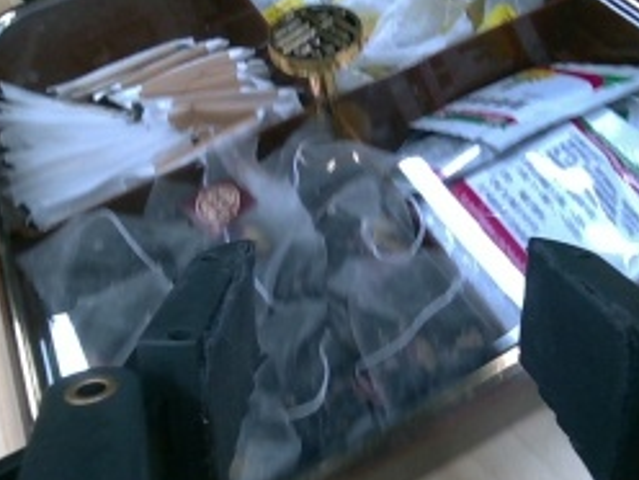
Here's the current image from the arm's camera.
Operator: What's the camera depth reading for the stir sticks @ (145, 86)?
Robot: The camera's distance to the stir sticks @ (145, 86) comes out to 253 millimetres.
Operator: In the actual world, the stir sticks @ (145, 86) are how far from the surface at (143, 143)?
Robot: The actual distance between the stir sticks @ (145, 86) and the surface at (143, 143) is close to 53 millimetres.
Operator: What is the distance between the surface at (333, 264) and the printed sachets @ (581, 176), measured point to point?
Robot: The Euclidean distance from the surface at (333, 264) to the printed sachets @ (581, 176) measures 88 millimetres.
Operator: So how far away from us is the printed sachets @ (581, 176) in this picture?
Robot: Seen from the camera, the printed sachets @ (581, 176) lie at a depth of 183 millimetres.
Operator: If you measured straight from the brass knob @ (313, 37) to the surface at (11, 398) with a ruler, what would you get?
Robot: The vector from the brass knob @ (313, 37) to the surface at (11, 398) has a length of 181 millimetres.
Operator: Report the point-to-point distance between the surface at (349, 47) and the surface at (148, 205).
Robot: The 3D distance between the surface at (349, 47) and the surface at (148, 205) comes to 87 millimetres.
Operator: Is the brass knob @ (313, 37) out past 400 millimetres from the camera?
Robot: No.
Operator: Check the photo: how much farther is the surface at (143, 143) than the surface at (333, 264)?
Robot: Along the optical axis, the surface at (143, 143) lies beyond the surface at (333, 264) by 41 millimetres.
